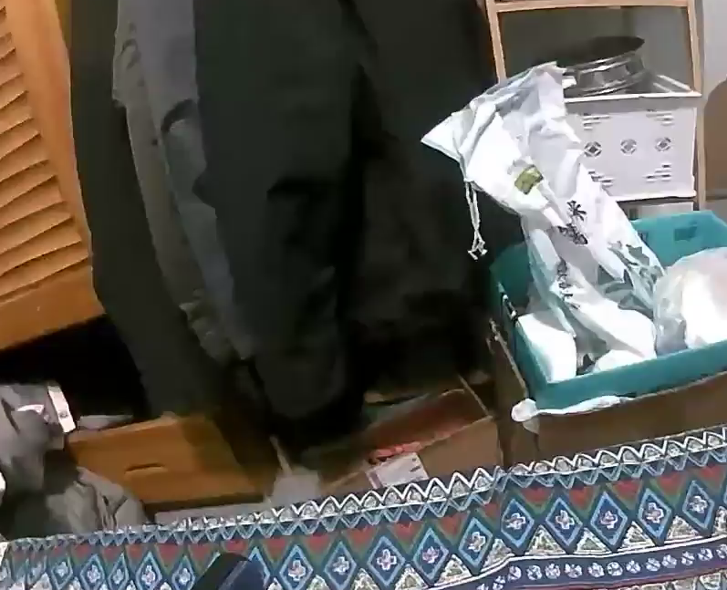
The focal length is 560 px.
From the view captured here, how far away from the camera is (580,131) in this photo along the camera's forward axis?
711 mm

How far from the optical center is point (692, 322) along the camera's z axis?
54.9 centimetres

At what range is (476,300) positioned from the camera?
26.64 inches

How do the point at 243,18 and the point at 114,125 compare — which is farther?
the point at 114,125

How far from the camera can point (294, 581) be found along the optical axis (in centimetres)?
39.3

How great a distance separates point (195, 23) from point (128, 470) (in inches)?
29.54

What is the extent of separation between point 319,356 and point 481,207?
0.784ft

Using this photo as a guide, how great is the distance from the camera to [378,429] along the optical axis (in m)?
0.838

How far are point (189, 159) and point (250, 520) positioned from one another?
356mm

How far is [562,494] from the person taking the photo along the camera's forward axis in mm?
371

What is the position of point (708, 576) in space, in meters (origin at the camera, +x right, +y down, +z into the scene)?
(0.231, 0.190, 0.293)

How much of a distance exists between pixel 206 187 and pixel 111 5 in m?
0.262

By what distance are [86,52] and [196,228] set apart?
265mm

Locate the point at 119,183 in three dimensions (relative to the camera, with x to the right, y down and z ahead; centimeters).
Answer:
(-28.0, -13.3, 58.8)

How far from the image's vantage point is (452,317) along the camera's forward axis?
0.695 meters

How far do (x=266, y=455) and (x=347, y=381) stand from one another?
1.235ft

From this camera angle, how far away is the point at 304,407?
0.638 metres

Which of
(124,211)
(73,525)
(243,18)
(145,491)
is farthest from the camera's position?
(145,491)

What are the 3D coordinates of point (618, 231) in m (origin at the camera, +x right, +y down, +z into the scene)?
(0.322, -0.091, 0.665)

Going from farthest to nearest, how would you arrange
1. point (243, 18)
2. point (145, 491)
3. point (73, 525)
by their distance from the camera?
point (145, 491) → point (73, 525) → point (243, 18)

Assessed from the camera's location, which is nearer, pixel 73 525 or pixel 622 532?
pixel 622 532

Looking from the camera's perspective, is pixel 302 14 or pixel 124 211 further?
pixel 124 211

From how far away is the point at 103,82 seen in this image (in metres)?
0.554
